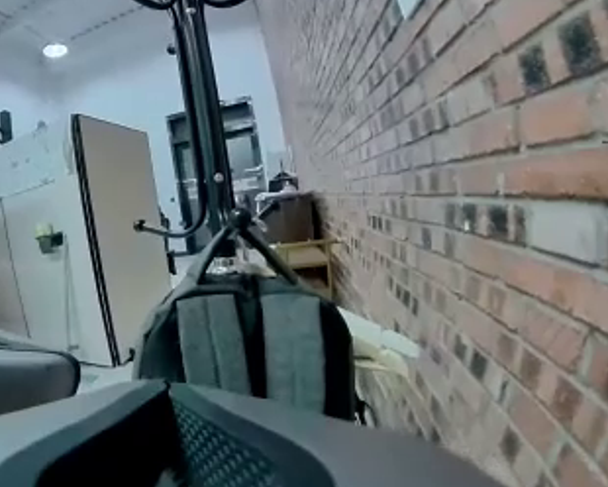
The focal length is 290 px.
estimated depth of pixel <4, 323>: 1.5 meters
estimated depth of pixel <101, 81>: 4.2 meters
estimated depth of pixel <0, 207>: 1.4 meters
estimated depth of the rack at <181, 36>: 0.3 meters
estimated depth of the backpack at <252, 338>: 0.3 meters
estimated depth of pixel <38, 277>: 1.5 meters
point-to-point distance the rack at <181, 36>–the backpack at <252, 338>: 0.4 meters
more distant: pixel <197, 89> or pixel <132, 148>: Pixel <132, 148>
